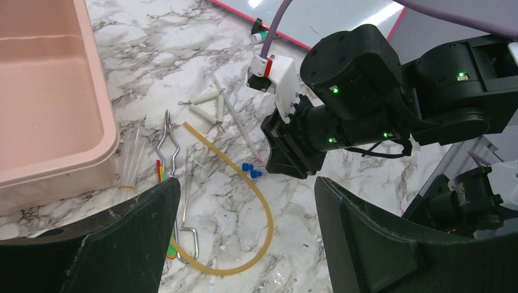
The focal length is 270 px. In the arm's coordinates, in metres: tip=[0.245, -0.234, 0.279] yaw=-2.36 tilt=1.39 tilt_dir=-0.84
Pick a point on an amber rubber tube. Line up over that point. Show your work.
Amber rubber tube: at (207, 270)
Going straight down, the gripper lands at: (201, 252)
Offset right in the image ≈ 0.010 m
Offset up in the image ≈ -0.024 m
Image right, in the arm's axes = (cos(yaw), sin(yaw)) = (cos(-2.36), sin(-2.36)) = (-0.710, -0.704)
Image up, in the arm's axes = (-sin(yaw), cos(yaw)) = (0.704, -0.710)
Move = offset right × image right + offset up × image up = 0.010 × (-0.710, -0.704) + (-0.024) × (0.704, -0.710) = (-0.024, 0.010) m
New position = tip + move = (0.245, -0.234) + (-0.024, 0.010) = (0.221, -0.224) m
Distance to move = √((-0.024)² + 0.010²) = 0.026 m
Lined up before the move (within 0.02 m)? 0.026 ≥ 0.02, so no
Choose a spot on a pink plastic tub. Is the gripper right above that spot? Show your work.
Pink plastic tub: at (58, 125)
Going straight down, the gripper lands at: (201, 252)
Offset right in the image ≈ -0.227 m
Offset up in the image ≈ 0.166 m
Image right, in the arm's axes = (cos(yaw), sin(yaw)) = (cos(-2.36), sin(-2.36)) = (-0.710, -0.704)
Image up, in the arm's axes = (-sin(yaw), cos(yaw)) = (0.704, -0.710)
Move = offset right × image right + offset up × image up = -0.227 × (-0.710, -0.704) + 0.166 × (0.704, -0.710) = (0.278, 0.042) m
New position = tip + move = (0.245, -0.234) + (0.278, 0.042) = (0.523, -0.192) m
Distance to move = √(0.278² + 0.042²) = 0.281 m
Lined up (within 0.02 m)? 0.281 ≥ 0.02, so no
